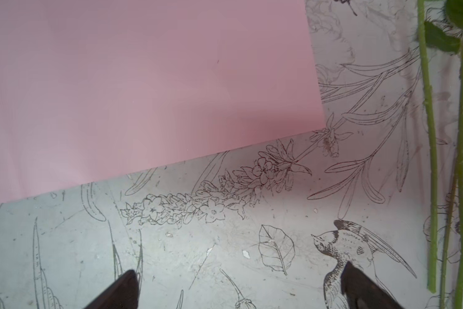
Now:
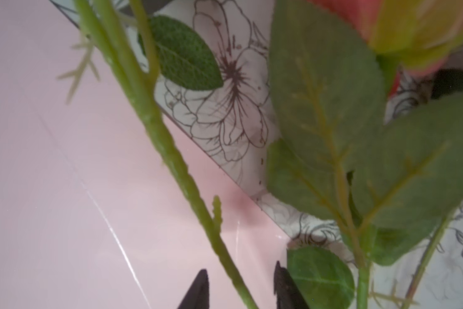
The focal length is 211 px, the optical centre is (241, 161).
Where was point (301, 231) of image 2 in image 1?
[426, 20]
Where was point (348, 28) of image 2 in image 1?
out of view
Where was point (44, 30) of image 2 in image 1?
out of view
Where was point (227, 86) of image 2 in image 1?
out of view
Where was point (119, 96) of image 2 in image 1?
out of view
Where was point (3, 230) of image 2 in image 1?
out of view
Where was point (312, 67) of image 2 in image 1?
out of view
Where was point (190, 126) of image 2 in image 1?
out of view
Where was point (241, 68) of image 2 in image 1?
out of view
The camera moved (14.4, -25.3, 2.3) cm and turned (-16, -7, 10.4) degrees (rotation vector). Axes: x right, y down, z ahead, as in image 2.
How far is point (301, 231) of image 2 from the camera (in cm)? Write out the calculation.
In image 1: (426, 20)
Lens distortion: small, but non-square pixels can throw off triangulation
Depth by eye: about 11.7 cm
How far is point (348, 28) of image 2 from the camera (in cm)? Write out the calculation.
In image 1: out of view, so can't triangulate
Depth by eye: about 6.2 cm
